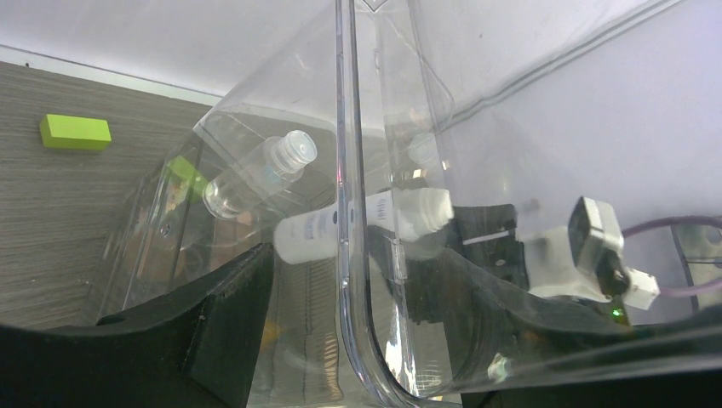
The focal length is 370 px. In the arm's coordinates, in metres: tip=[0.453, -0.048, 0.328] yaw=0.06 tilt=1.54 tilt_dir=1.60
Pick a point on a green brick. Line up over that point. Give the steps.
Green brick: pixel (68, 132)
Where the gripper would land: (95, 374)
Gap right in the image ≈ -0.112 m
Gap up in the image ≈ 0.193 m
Image right, in the arm's axes = (cos(yaw), sin(yaw)) = (cos(0.06), sin(0.06)) = (0.998, 0.060)
Image up, in the arm's axes = (-sin(yaw), cos(yaw)) = (-0.060, 0.998)
Move = gap right * image right + gap up * image up = -0.112 * (0.998, 0.060) + 0.193 * (-0.060, 0.998) = (-0.123, 0.186) m
Target = tip + move = (0.453, -0.048) + (-0.123, 0.186) = (0.330, 0.138) m
Length of the move = sqrt((-0.123)^2 + 0.186^2) = 0.223 m
Lined up before the move (within 0.02 m)? 0.223 >= 0.02, so no
